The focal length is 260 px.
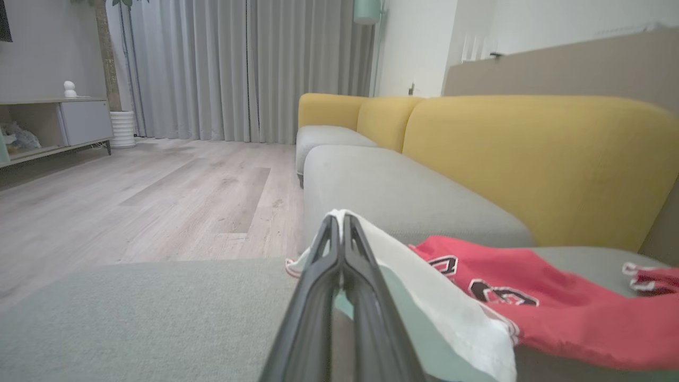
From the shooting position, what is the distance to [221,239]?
112.5 cm

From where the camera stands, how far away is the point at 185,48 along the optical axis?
2962 mm

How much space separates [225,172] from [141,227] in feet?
3.118

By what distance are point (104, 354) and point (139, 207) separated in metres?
1.419

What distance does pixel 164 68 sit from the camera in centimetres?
299.2

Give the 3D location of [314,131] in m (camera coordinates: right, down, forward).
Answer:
(-0.207, -0.590, 2.158)

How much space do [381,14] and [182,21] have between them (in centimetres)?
229.2

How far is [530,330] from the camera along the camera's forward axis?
0.180 metres

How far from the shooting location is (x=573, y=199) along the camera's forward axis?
61.7cm

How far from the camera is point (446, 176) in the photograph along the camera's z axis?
3.716ft

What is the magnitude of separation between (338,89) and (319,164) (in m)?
2.653

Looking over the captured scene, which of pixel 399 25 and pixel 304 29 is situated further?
pixel 304 29

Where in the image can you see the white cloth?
[425,286]

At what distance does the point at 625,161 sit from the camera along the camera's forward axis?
0.556m

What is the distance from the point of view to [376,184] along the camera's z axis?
0.789 metres

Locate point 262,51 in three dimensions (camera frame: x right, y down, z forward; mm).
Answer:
(-929, -1832, 3114)

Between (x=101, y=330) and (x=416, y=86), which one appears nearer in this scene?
(x=101, y=330)

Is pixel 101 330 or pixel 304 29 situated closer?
pixel 101 330
